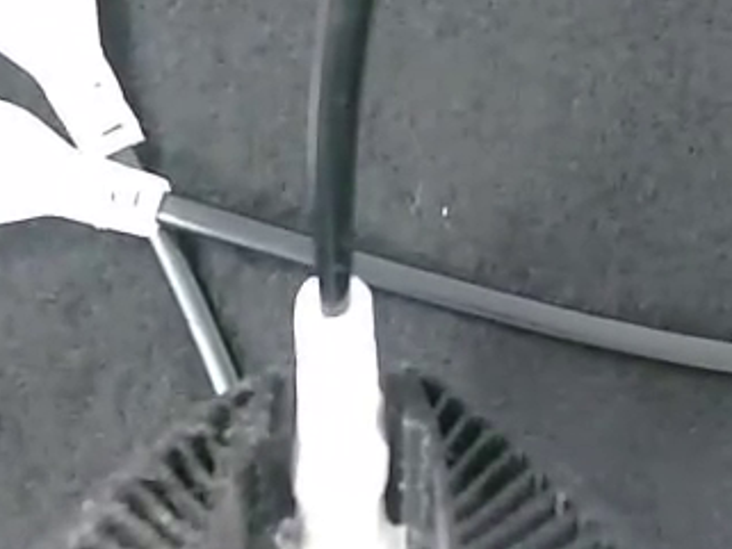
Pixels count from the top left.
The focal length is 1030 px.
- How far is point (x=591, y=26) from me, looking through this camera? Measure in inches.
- 6.5 inches
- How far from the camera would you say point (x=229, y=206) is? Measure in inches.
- 6.7 inches
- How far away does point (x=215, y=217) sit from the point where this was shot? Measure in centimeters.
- 16.8 centimeters
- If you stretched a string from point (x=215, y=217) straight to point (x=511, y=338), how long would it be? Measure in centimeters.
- 5.2 centimeters
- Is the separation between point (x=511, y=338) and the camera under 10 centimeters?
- no
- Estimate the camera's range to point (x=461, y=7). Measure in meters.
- 0.167 meters
